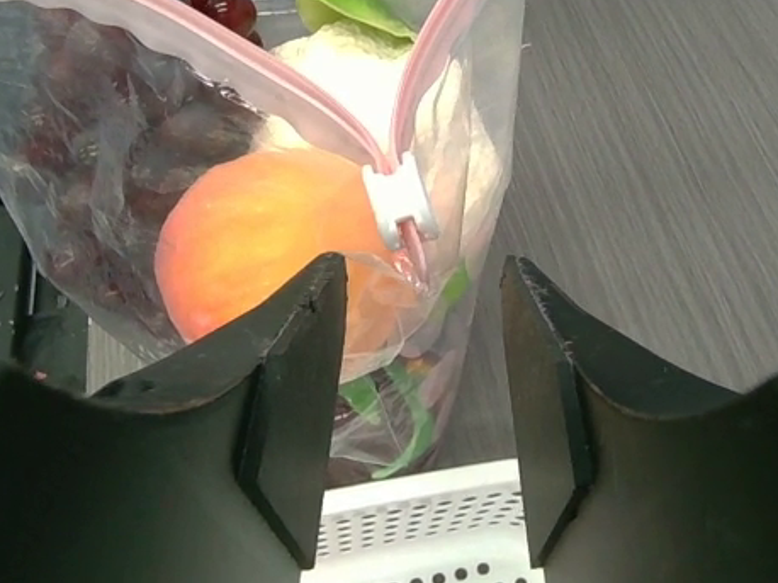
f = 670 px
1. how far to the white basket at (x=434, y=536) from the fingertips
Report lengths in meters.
0.254 m.
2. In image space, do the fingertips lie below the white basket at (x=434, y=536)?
No.
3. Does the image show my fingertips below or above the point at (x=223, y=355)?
Above.
